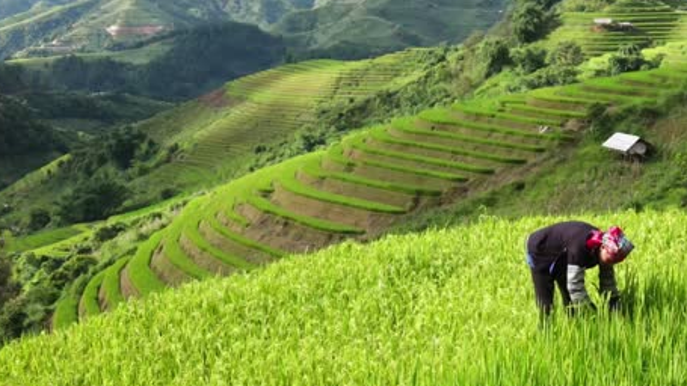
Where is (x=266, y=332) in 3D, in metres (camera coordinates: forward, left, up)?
(10.29, 1.19, -2.20)

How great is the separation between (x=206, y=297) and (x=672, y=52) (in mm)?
71894

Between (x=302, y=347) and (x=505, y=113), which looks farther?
(x=505, y=113)

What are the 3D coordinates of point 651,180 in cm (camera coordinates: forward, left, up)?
(4008, -2075, 82)

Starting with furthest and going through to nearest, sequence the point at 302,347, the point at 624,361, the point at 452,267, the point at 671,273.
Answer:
the point at 452,267 > the point at 302,347 > the point at 671,273 > the point at 624,361

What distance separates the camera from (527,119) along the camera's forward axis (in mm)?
49744

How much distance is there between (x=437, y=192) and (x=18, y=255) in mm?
57571

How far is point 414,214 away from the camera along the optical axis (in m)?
43.9

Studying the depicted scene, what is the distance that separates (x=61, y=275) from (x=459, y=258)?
176 ft

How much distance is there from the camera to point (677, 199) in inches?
1409

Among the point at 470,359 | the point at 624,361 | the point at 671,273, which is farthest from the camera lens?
the point at 671,273

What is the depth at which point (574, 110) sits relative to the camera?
160ft

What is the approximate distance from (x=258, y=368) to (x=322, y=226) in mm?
35854

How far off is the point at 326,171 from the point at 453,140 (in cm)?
1102

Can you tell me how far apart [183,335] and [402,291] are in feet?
12.1

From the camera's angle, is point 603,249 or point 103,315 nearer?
point 603,249

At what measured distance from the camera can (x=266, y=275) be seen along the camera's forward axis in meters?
13.9

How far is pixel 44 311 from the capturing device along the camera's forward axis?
49.5 m

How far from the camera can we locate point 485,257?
12191 mm

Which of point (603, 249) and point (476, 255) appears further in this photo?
point (476, 255)

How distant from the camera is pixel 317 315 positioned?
1074 centimetres

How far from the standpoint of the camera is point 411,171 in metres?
48.5

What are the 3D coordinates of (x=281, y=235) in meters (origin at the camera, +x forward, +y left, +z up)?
(45.67, 4.28, -3.02)
